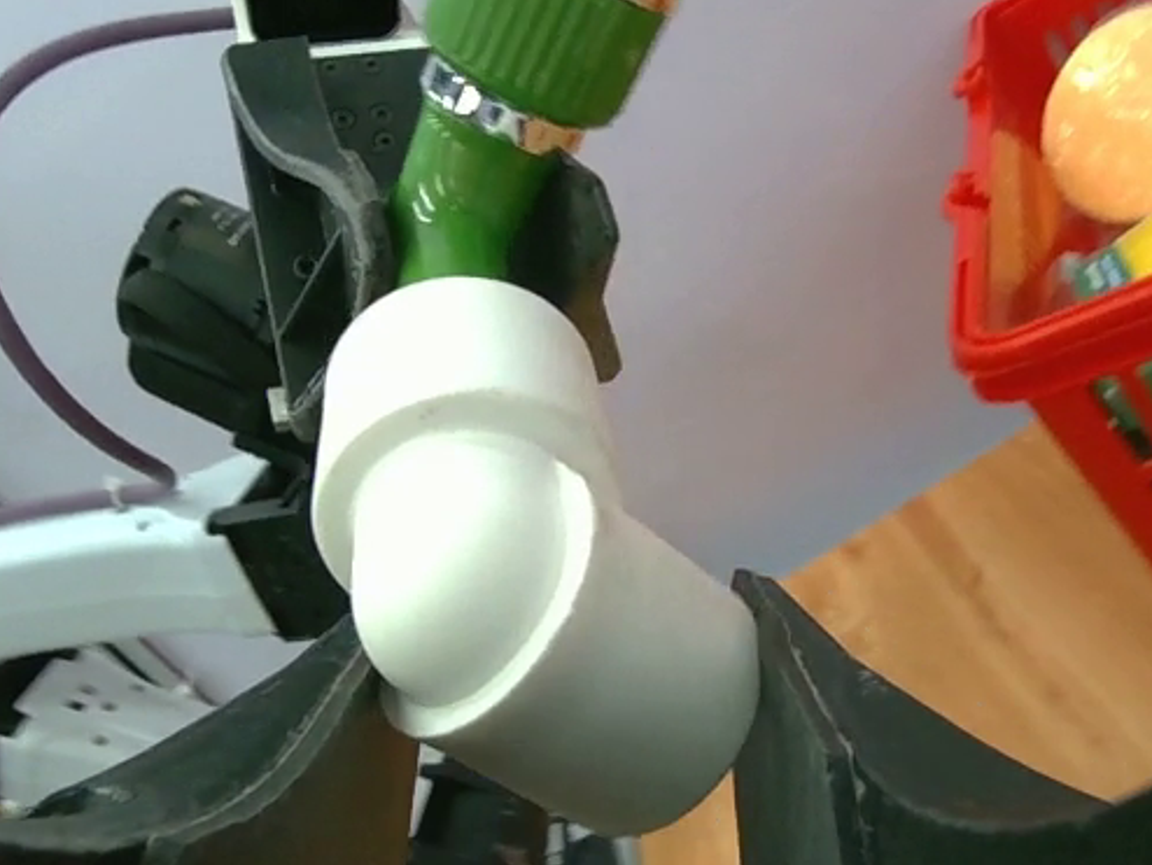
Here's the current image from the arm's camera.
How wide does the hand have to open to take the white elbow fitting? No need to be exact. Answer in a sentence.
It measures about 3 cm.

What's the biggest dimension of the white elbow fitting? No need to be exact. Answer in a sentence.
It comes to about 8 cm.

